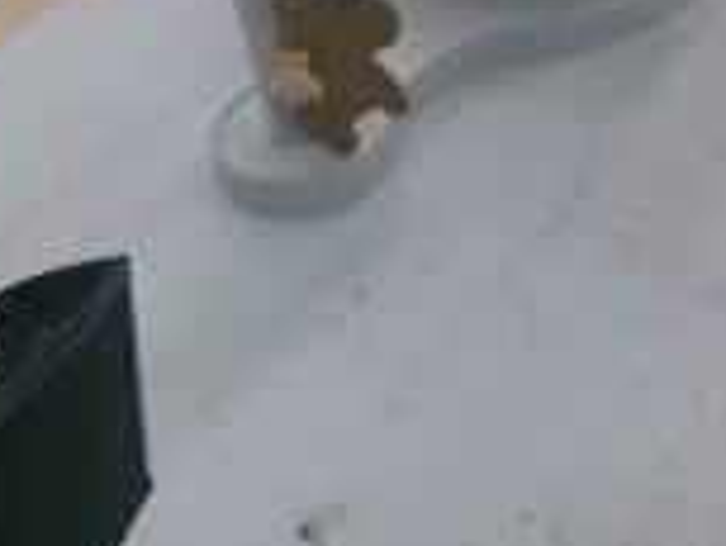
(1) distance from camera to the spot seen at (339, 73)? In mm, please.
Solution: Roughly 295 mm from the viewpoint.
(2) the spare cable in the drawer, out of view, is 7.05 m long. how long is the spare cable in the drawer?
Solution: the spare cable is 7.05 m long.
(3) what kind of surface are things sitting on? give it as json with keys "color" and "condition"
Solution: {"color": "white", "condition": "scuffed with dark specks and marks"}
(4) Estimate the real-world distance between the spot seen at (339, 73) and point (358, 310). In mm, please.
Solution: They're about 68 mm apart.
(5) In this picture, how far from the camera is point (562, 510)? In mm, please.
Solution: Depth: 236 mm.
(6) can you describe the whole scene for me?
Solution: a grey stand with a curvy base and an upright post sits near the top of a whitish, marked-up surface. a flat brown bear-shaped piece with a small tan shape beside it is up against the post. a dark green object with a pointed top corner pokes in at the lower left, and the photo is a bit blurry.
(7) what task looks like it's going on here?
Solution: it's hard to tell from this one frame, but it may involve the brown bear-shaped piece by the grey stand.
